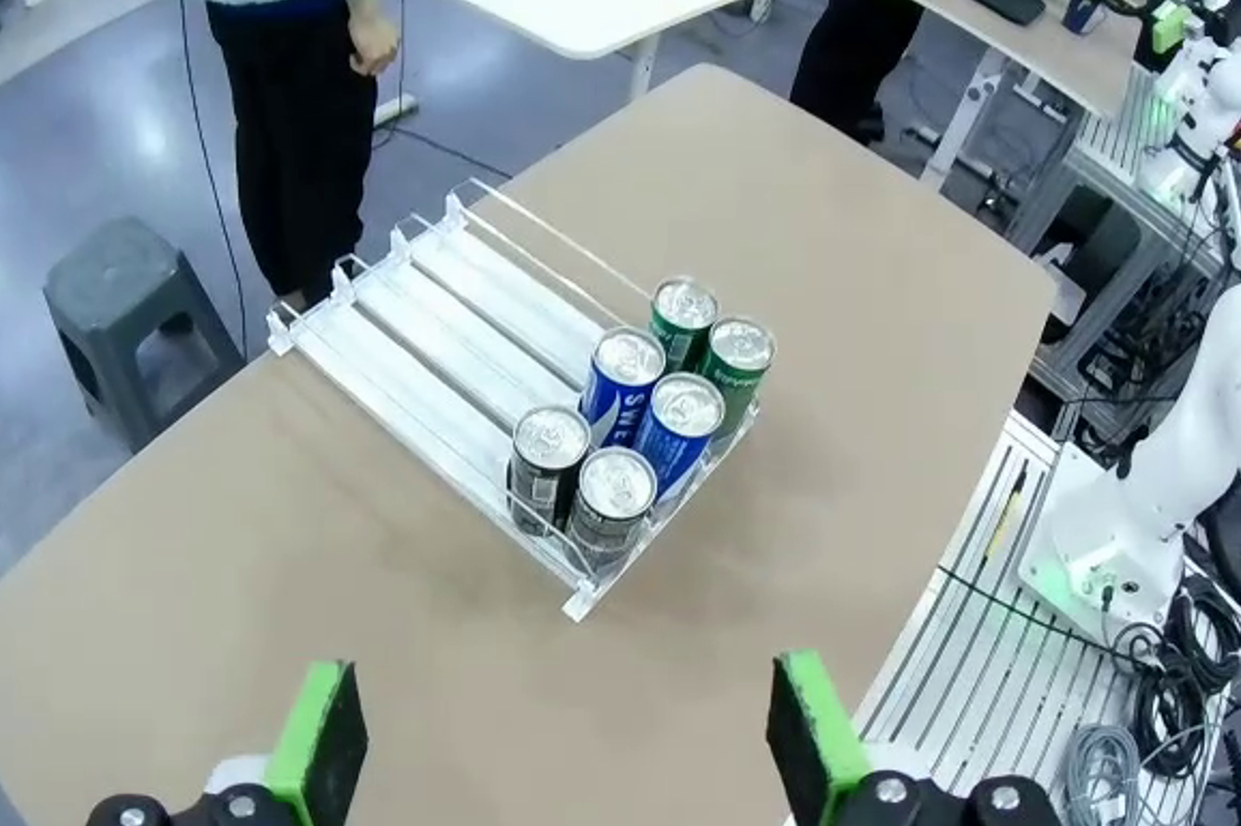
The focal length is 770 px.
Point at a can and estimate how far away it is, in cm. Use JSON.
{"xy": [630, 359], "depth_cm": 54.1}
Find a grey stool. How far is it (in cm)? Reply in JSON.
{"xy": [123, 286], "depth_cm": 127.5}
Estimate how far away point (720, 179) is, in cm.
88.0
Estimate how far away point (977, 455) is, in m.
0.71
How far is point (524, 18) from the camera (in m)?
1.04
